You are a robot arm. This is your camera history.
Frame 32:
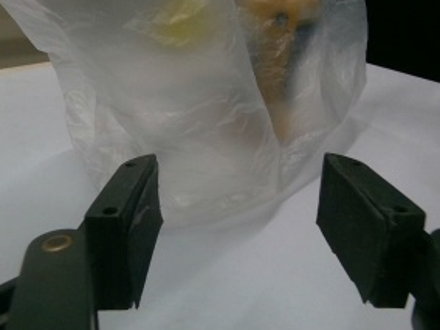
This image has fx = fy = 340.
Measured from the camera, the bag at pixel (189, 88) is 0.18 meters away.
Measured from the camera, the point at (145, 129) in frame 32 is 0.19 meters away.
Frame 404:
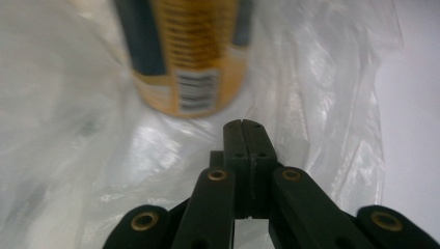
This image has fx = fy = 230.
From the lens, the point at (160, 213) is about 0.06 meters away.
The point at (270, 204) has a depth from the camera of 0.07 meters.
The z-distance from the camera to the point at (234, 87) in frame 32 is 0.20 meters.
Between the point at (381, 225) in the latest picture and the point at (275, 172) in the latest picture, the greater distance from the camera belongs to the point at (275, 172) in the latest picture.
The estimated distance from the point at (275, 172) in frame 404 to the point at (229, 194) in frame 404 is 0.02 meters.
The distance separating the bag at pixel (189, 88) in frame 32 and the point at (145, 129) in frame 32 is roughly 0.03 meters.
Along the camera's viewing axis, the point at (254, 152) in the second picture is 0.08 meters out.
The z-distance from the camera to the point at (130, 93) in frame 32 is 0.18 meters.
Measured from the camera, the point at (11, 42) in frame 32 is 1.36 meters away.
